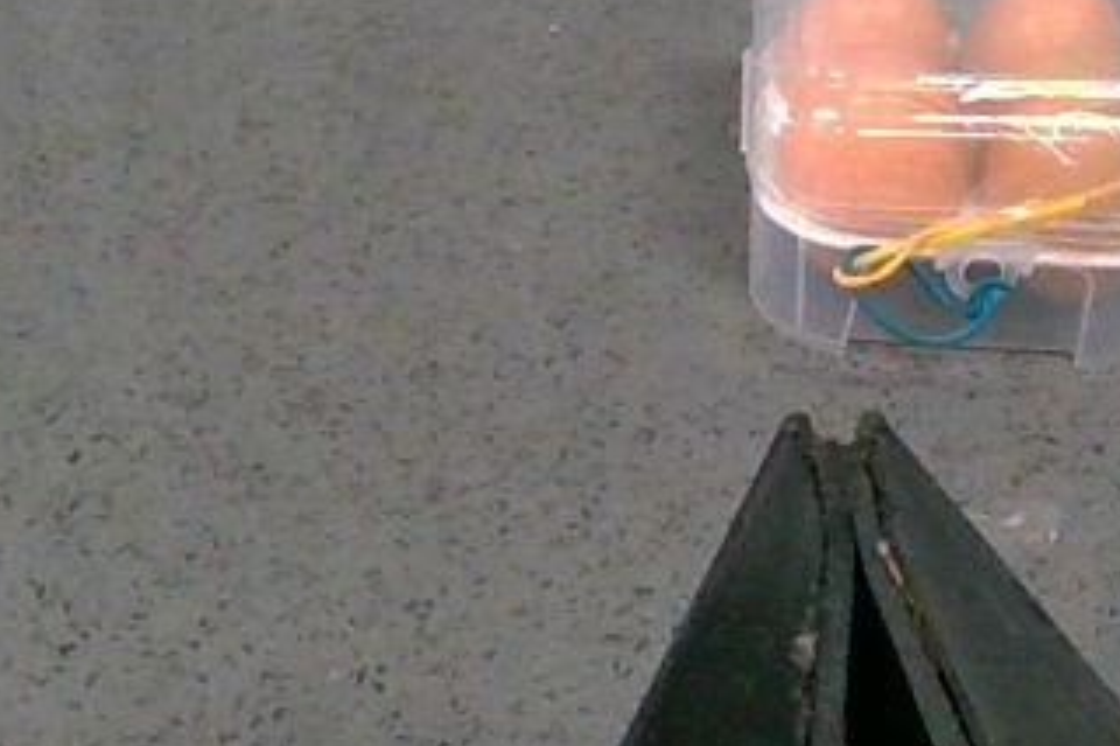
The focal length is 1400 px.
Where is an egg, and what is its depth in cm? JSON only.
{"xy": [1044, 26], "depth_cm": 33.5}
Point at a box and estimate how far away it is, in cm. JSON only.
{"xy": [974, 106], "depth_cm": 30.1}
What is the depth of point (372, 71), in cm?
41.7
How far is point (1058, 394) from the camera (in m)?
0.313
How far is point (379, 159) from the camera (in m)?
0.378
